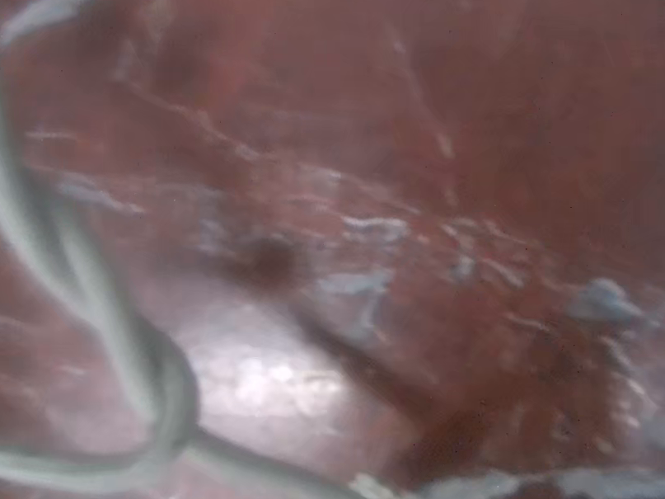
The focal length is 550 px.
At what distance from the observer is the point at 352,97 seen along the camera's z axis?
0.090m

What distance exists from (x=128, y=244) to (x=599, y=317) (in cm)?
8.4

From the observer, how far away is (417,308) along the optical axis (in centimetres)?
9.5

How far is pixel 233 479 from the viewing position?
11.4cm

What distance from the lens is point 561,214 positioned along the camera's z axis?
0.280 feet

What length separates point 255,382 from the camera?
0.107 m

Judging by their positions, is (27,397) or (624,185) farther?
(27,397)

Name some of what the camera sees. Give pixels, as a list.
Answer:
- lace (269, 469)
- twist (171, 393)

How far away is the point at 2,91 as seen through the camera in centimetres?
10.5

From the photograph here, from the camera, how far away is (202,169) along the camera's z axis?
0.326 feet

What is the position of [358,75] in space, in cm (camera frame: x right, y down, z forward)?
(0.5, -2.5, 8.9)

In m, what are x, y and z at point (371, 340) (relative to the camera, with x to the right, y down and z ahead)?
(0.007, 0.015, 0.099)

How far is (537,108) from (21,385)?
11.4cm

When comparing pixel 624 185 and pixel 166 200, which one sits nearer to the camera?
pixel 624 185

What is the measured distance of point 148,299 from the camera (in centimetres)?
10.9

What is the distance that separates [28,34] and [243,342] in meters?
0.062

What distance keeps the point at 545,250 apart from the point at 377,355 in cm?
3.4

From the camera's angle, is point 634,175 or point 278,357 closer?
point 634,175
